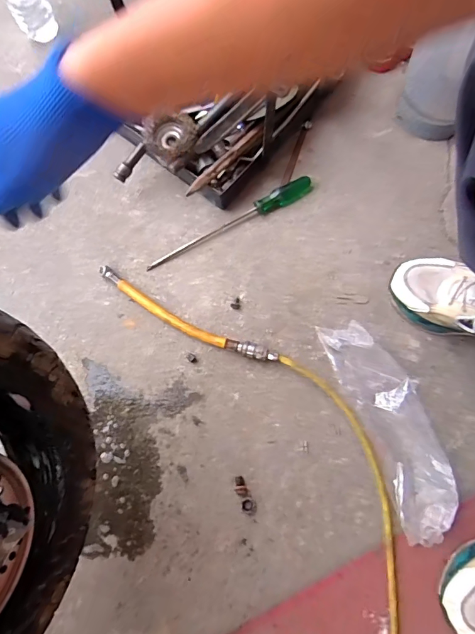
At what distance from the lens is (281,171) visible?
695 mm

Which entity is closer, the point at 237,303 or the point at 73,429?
the point at 73,429

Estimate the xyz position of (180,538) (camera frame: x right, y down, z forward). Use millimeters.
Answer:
(-73, 285, 542)

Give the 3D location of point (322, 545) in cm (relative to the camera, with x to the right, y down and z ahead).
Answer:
(10.7, 28.6, 53.0)

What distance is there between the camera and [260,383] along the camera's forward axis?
0.601 m

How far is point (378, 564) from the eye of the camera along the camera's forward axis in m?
0.515

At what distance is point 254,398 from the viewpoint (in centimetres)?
59.7

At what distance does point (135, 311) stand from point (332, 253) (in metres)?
0.317

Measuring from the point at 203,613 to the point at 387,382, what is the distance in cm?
36.8

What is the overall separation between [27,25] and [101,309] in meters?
0.547

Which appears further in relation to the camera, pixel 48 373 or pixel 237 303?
pixel 237 303

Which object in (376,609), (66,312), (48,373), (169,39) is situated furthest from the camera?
(66,312)

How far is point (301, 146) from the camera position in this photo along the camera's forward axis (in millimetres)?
693

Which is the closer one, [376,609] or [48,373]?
[48,373]

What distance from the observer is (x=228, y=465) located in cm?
56.9

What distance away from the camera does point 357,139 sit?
0.698 metres

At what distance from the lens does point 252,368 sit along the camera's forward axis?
60.9 cm

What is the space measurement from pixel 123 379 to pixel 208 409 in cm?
13.2

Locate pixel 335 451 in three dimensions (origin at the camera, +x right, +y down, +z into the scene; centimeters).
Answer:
(13.1, 18.0, 56.2)

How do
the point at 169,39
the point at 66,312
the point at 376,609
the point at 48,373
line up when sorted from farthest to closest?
the point at 66,312, the point at 376,609, the point at 48,373, the point at 169,39

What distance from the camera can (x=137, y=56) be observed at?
0.231 metres

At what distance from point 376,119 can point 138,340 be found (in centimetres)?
51.6

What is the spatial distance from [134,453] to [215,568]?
0.584 feet
